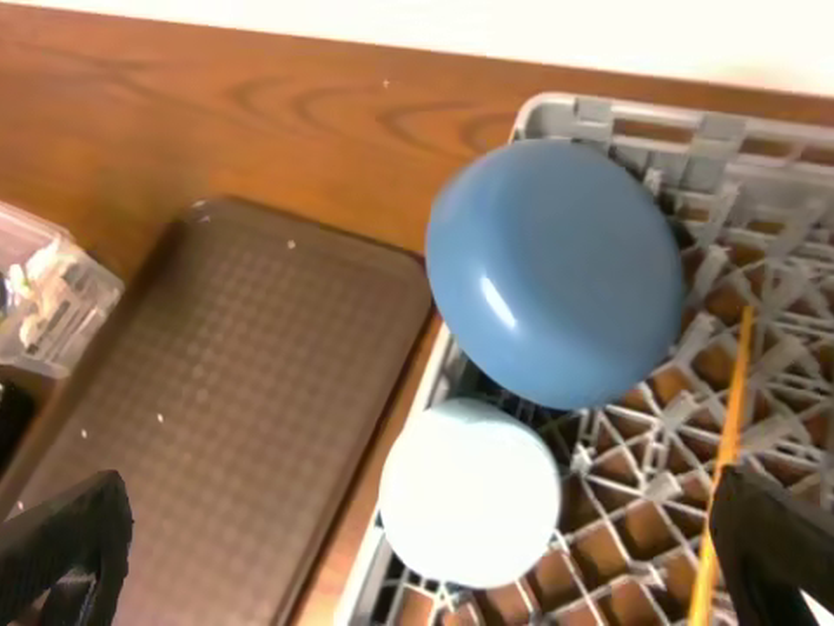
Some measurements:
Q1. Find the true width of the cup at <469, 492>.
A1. 11.3 cm.

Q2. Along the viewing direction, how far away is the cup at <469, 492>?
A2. 32.7 cm.

